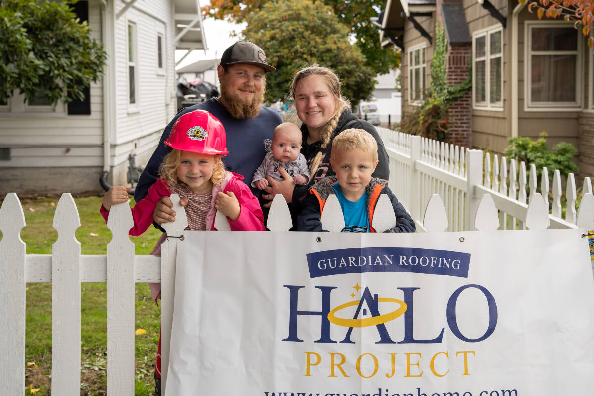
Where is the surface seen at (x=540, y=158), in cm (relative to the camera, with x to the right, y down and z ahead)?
(372, -61, 973)

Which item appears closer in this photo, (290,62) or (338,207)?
(338,207)

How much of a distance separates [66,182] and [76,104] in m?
1.44

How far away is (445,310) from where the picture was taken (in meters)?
2.51

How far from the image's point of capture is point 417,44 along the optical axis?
18.5 metres

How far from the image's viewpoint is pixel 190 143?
2.62 m

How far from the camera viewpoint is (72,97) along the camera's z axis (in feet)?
36.9

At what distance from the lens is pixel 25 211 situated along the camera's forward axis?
993 centimetres

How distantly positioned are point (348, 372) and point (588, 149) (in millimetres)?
8957

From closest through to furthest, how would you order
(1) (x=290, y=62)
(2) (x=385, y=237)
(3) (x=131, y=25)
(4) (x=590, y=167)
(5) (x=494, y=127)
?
1. (2) (x=385, y=237)
2. (4) (x=590, y=167)
3. (5) (x=494, y=127)
4. (3) (x=131, y=25)
5. (1) (x=290, y=62)

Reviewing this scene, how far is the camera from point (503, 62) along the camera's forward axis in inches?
465

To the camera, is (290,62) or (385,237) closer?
(385,237)

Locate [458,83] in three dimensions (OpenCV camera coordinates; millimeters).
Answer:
(3702, -2622, 14609)

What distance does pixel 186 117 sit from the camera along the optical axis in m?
2.69

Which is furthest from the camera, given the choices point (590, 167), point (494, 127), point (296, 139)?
point (494, 127)

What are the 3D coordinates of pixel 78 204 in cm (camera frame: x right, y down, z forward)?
(-362, 11, 1057)

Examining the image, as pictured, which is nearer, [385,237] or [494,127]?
[385,237]

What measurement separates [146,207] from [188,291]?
0.43 m

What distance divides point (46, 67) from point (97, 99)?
1622 mm

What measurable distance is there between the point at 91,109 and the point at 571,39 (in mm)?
8607

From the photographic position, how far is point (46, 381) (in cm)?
410

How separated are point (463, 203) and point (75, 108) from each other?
8.46 metres

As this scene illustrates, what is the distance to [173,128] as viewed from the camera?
106 inches
